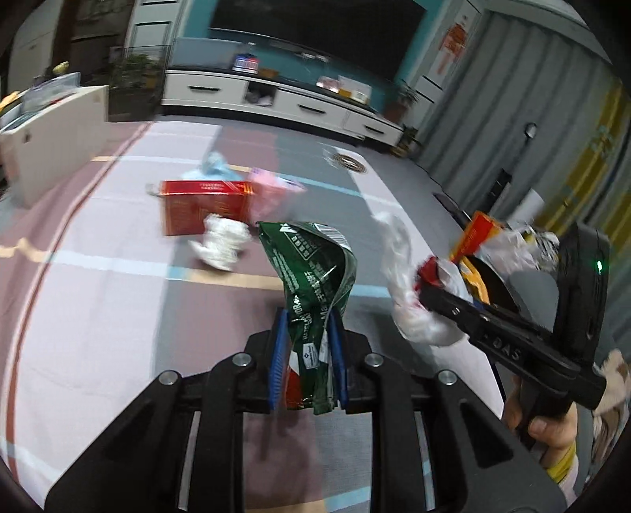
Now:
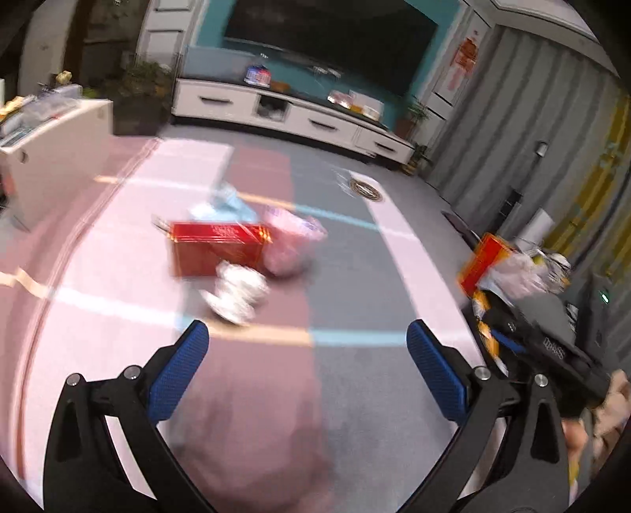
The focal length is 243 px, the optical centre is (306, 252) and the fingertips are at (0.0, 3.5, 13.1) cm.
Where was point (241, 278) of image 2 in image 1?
[226, 227]
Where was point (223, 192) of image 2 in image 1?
[211, 158]
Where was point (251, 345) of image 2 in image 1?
[235, 289]
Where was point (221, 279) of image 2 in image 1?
[209, 230]
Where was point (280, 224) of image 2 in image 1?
[263, 180]
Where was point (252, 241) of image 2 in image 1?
[236, 193]
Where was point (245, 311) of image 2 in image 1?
[230, 258]
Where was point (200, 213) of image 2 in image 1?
[189, 177]
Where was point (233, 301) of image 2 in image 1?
[219, 249]
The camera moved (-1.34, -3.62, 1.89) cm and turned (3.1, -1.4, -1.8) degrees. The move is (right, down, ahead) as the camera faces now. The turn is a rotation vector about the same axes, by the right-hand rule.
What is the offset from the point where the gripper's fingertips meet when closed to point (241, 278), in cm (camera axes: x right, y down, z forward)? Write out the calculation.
Same point in image 1: (226, 227)
Lens distortion: small
Corrected for the turn = (226, 227) rotated by (-3.1, 1.4, 1.8) degrees = (233, 238)
Parallax in y = 238 - 278 = -40 px
Pixels from centre = 238 - 252 = -14 px
Depth = (focal length * move down - pixels from centre * move ahead) / parallax = (243 * (-3.62) - (-14) * 1.89) / (-40) = (-879.66 - (-26.46)) / (-40) = -853.2 / (-40) = 21.3 cm
Right of the camera ≈ -5.9 cm
Down from the camera ≈ 2.3 cm
Offset = (right, down, depth) - fingertips = (-5.9, 2.3, 21.3) - (0.0, 3.5, 13.1) = (-5.9, -1.2, 8.2) cm
Between the fingers? no
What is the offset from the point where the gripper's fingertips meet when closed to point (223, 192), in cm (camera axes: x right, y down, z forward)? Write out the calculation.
Same point in image 1: (211, 158)
Lens distortion: too large to triangulate
Depth by eye ≈ 25.0 cm
Right of the camera ≈ -9.1 cm
Down from the camera ≈ -6.6 cm
Offset = (right, down, depth) - fingertips = (-9.1, -6.6, 25.0) - (0.0, 3.5, 13.1) = (-9.1, -10.1, 11.9) cm
Between the fingers? no
